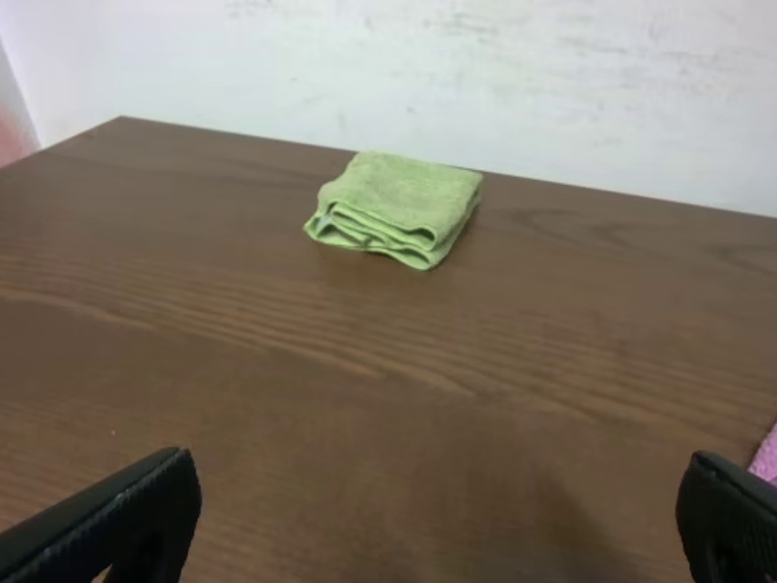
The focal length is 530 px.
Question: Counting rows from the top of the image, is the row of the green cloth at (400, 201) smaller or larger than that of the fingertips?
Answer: The row number is smaller for the green cloth at (400, 201).

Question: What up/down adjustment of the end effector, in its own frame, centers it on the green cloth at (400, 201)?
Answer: Go 0.061 m down.

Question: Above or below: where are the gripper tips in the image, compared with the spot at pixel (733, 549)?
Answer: The gripper tips appear above the spot at pixel (733, 549) in the image.

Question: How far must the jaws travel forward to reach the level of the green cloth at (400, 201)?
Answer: Around 0.386 m forward.

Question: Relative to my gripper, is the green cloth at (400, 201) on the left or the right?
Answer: Hmm, left.

